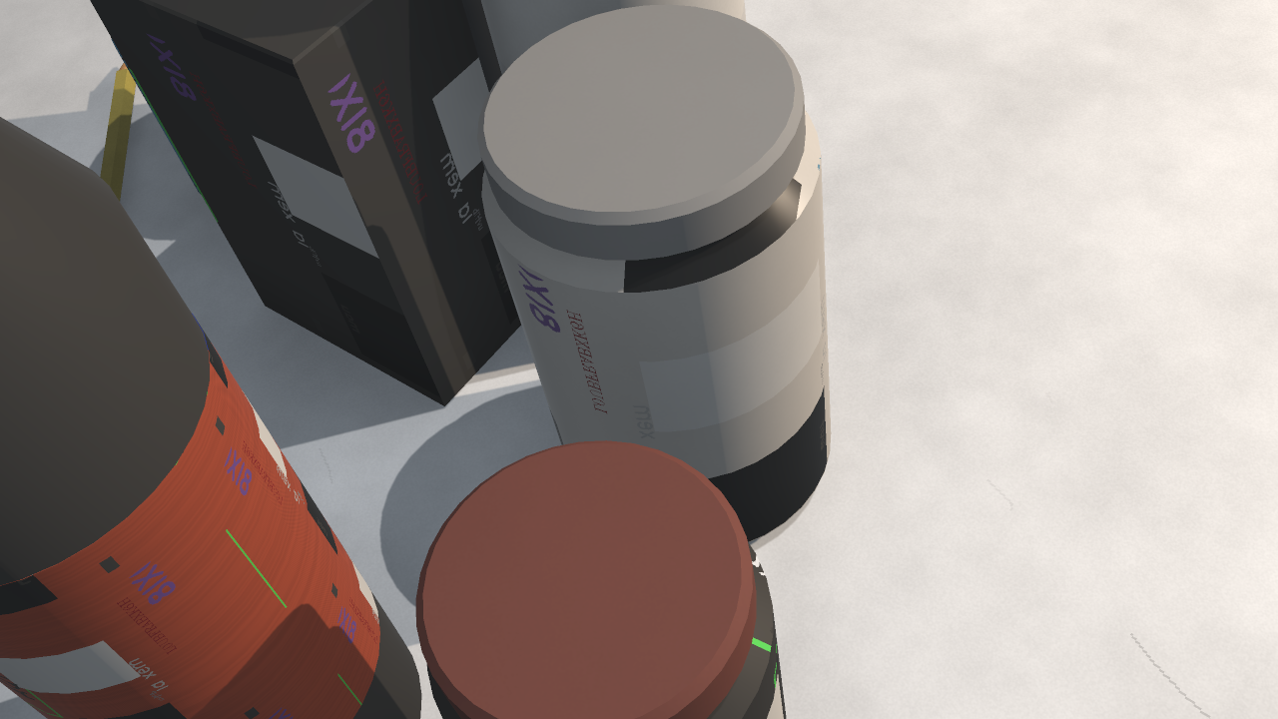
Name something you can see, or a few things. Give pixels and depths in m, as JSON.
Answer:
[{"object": "jar", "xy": [669, 245], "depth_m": 0.270}]

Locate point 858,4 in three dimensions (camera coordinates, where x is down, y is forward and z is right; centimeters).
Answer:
(-15.1, 52.8, 9.3)

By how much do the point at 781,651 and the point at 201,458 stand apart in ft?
0.590

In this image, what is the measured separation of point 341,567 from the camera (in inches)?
12.00

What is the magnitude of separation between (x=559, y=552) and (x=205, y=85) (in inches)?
7.58

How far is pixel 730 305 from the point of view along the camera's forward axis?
28.6cm

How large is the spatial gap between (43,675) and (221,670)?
3.5 centimetres

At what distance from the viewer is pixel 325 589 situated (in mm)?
291

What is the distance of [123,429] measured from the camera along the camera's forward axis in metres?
0.215

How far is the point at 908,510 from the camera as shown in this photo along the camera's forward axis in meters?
0.373

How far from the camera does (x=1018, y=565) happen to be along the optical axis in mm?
356

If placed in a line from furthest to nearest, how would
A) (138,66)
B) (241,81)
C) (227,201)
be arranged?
(227,201) > (138,66) > (241,81)

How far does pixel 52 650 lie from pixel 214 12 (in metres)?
0.174

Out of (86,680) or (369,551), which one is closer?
(86,680)

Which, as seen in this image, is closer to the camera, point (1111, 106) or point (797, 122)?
point (797, 122)

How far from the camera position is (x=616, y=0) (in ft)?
1.059

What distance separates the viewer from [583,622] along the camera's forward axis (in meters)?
0.233

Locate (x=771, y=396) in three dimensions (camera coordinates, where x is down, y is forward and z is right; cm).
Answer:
(1.0, 32.0, 3.4)
